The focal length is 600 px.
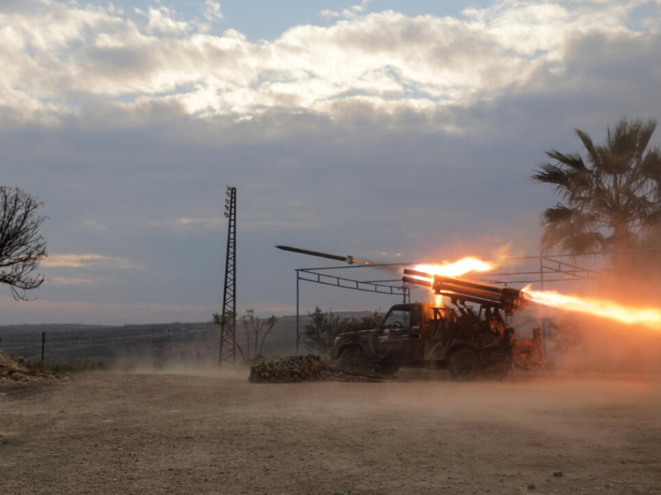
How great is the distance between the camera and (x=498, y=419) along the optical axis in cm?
834

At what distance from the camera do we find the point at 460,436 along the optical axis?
6950 millimetres

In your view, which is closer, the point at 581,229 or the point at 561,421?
the point at 561,421

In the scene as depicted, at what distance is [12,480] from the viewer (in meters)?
4.77

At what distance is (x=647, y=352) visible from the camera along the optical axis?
1826 centimetres

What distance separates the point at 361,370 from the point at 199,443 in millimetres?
10613

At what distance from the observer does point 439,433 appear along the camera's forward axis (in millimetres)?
7165

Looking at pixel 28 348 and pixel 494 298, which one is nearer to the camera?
pixel 494 298

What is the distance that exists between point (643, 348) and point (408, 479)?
1598 centimetres

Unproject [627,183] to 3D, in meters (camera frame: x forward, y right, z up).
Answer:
(20.71, 9.98, 2.14)

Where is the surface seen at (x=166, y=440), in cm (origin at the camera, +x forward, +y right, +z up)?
(662, -185, -218)

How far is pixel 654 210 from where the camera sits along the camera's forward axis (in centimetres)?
2031

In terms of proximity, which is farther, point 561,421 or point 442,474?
point 561,421

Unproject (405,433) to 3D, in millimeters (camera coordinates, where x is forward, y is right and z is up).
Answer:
(7169, 892, -2220)

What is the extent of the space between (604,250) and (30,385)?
17.8 meters

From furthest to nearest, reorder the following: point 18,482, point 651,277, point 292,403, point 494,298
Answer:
point 651,277 > point 494,298 > point 292,403 > point 18,482

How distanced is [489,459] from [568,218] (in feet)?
56.0

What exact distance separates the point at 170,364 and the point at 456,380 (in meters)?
13.7

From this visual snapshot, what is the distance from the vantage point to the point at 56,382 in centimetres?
1449

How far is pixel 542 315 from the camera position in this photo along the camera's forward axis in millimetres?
18626

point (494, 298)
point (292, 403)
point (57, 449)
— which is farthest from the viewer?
point (494, 298)

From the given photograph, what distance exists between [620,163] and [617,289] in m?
4.34

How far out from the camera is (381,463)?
218 inches
